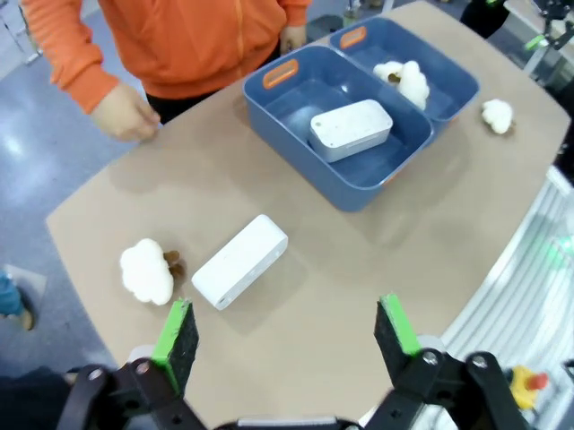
Quick check: how far is point column 199, row 66 from point column 216, row 155? Report lengths in centimetres. Roughly is fine. Approx. 20 centimeters.
So how far away from us is point column 199, row 66 in this picture? Report lengths in centimetres. Roughly is fine. Approx. 58 centimeters.
point column 70, row 20 vs point column 216, row 155, which is further away Point column 216, row 155.
Which one is closer to the lens, point column 134, row 169 or point column 334, row 389, in this image? Point column 334, row 389.
How far is point column 75, row 279 located from point column 334, row 389? Report lengths in centimetres. Roughly is fine. Approx. 44 centimeters.
